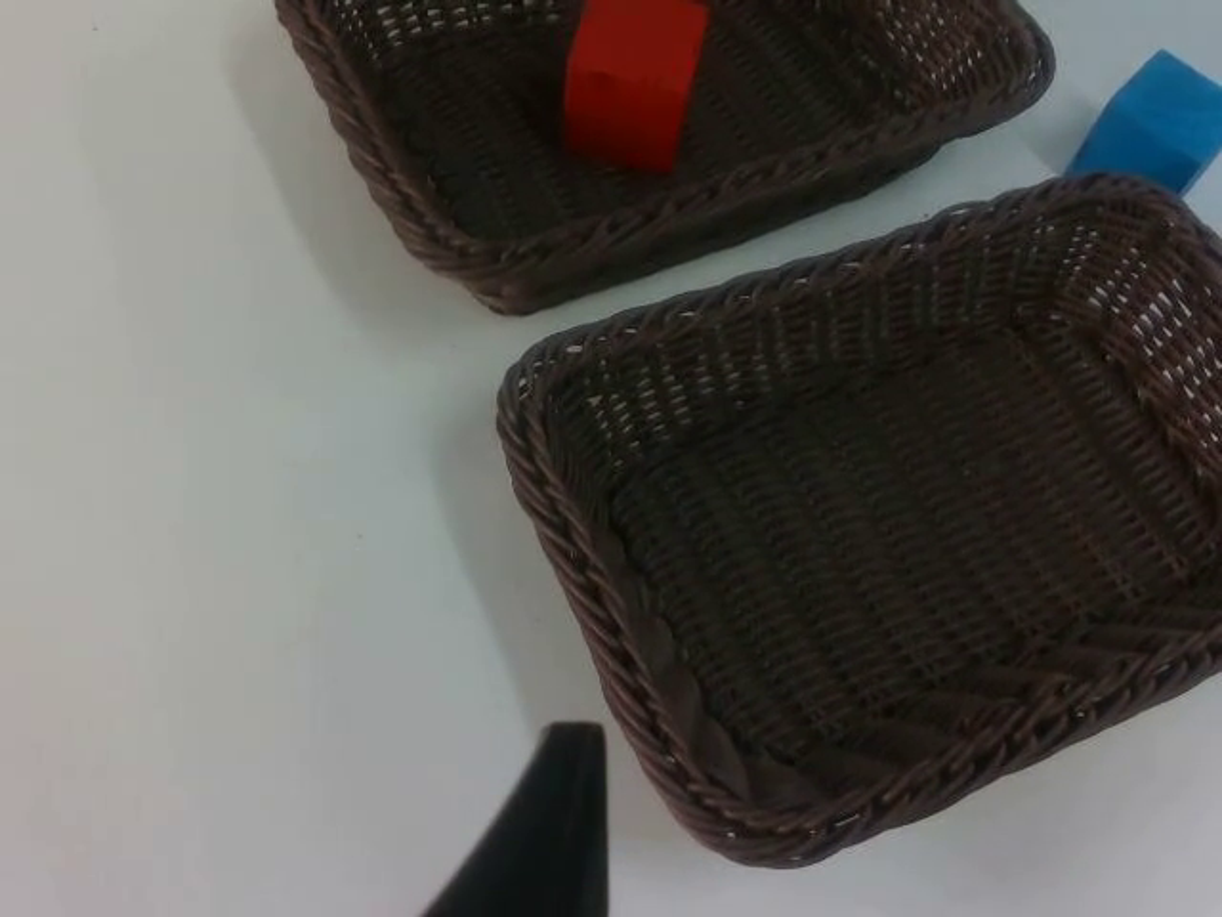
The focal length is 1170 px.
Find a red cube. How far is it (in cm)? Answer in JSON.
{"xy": [634, 56], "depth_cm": 47.1}
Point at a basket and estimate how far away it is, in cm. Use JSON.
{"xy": [871, 505], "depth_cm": 44.9}
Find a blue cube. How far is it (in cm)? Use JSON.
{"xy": [1156, 132], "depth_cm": 50.9}
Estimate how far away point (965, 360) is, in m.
0.485
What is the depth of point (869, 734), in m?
0.399
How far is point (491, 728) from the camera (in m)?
0.406
